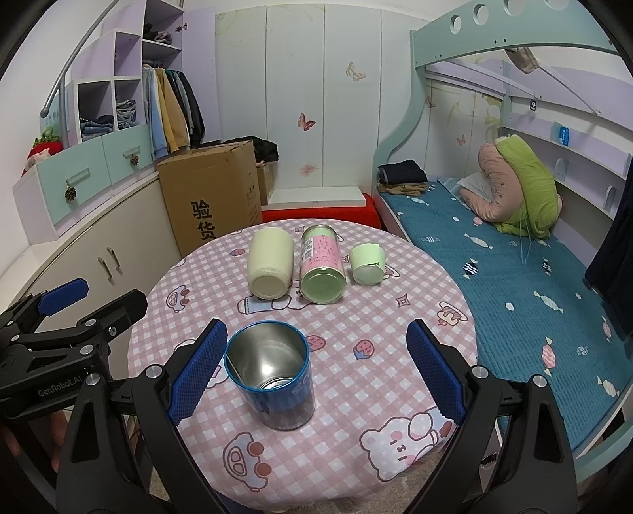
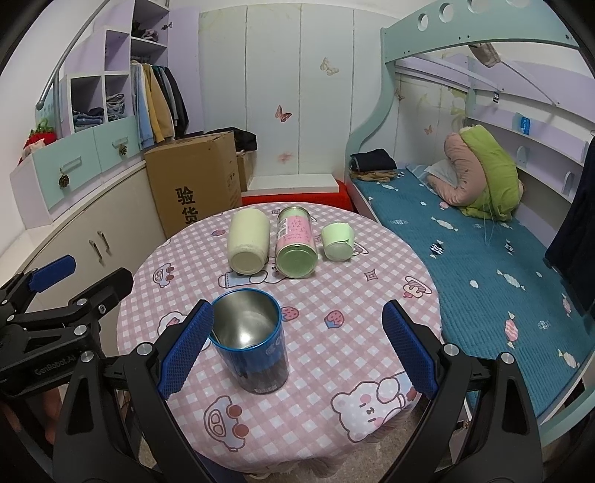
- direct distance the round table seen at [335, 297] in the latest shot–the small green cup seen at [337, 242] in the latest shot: 9.4 centimetres
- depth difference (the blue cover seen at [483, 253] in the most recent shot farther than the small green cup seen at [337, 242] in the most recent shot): 45.8 centimetres
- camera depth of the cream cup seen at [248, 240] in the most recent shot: 35.5 centimetres
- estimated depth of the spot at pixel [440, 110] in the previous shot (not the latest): 142.4 centimetres
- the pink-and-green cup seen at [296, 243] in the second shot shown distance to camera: 34.3 centimetres
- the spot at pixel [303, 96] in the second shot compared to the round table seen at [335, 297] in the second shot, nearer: The round table seen at [335, 297] in the second shot
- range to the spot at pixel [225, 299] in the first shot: 38.0 centimetres
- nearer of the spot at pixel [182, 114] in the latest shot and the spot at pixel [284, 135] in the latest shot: The spot at pixel [182, 114] in the latest shot
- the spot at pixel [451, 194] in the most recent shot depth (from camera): 122.3 centimetres
